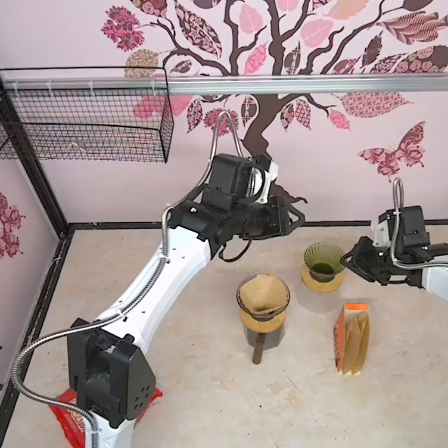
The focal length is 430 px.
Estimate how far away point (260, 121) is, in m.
1.040
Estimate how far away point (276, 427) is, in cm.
87.4
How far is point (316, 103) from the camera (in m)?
1.010
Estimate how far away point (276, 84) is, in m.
0.948
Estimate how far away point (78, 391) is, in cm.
54.7
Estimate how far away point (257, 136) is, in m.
1.079
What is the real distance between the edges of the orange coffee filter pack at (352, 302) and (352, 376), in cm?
16.1
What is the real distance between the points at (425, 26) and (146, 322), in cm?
80.9
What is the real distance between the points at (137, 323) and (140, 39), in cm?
64.6
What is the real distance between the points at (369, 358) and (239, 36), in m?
0.729
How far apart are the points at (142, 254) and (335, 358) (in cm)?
57.9
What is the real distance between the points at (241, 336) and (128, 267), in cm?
36.9
